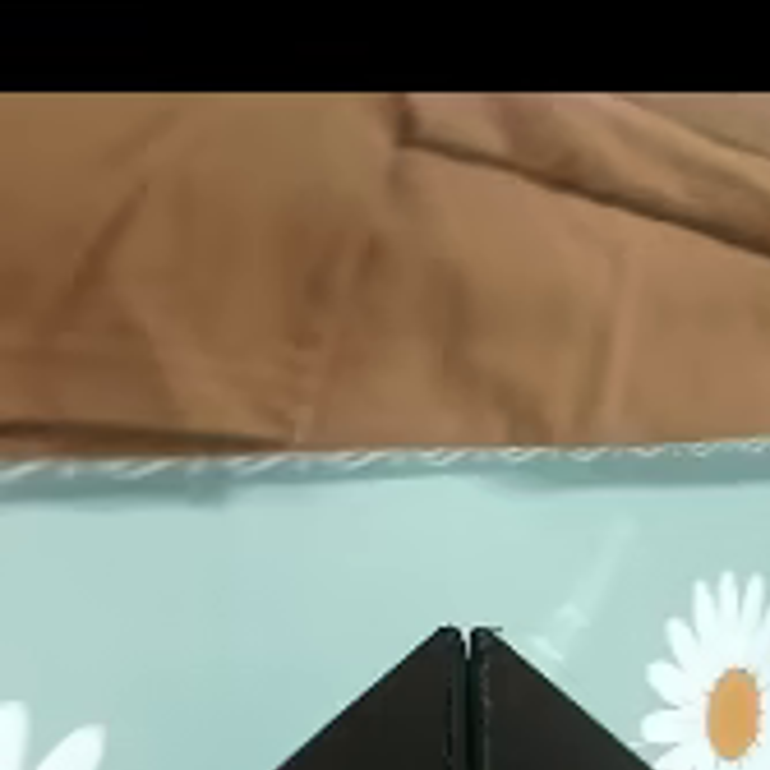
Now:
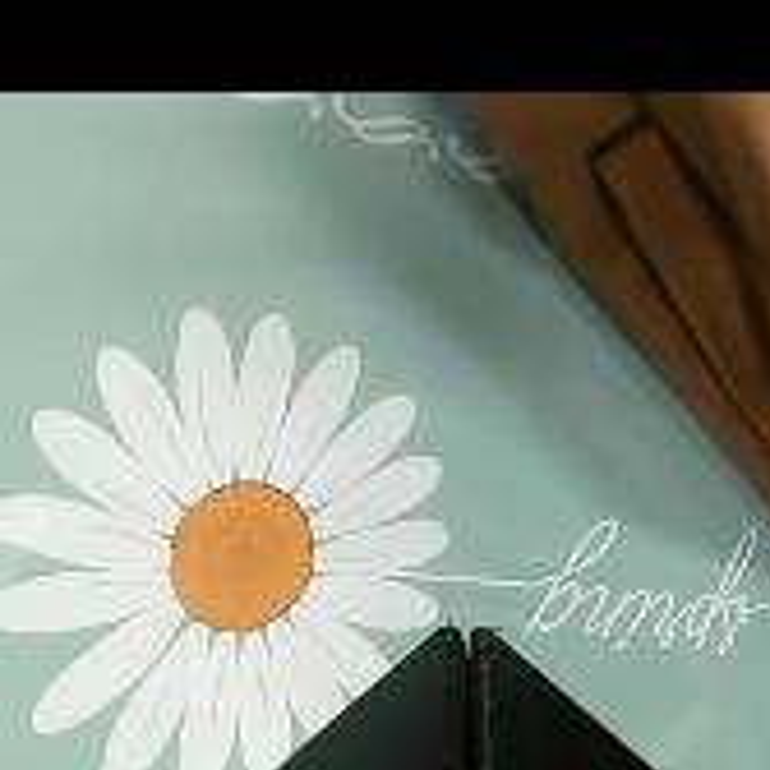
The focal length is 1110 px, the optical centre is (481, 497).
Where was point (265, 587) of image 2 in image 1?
out of view
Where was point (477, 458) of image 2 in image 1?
[194, 754]
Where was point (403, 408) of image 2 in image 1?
[97, 735]
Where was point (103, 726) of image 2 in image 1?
out of view
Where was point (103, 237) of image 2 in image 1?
out of view
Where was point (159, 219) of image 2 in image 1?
out of view
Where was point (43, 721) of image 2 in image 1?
out of view
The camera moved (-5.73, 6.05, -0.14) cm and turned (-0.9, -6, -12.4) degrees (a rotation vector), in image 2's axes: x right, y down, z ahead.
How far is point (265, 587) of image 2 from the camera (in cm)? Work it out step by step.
Match in image 1: out of view, so can't triangulate
Estimated depth ~ 27.6 cm
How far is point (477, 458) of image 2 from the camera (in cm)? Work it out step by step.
Match in image 1: (194, 754)
Lens distortion: small
Without the rotation = (194, 754) rotated by (0.9, 6, 12.4) degrees = (270, 677)
Shift in y = 677 - 458 = 219 px
Pixels from centre = 677 - 497 = 180 px
Depth = (focal length * move down - pixels from centre * move ahead) / shift = (1110 * 6.05 - 180 * (-0.14)) / 219 = (6715.5 - (-25.2)) / 219 = 6740.7 / 219 = 30.8 cm
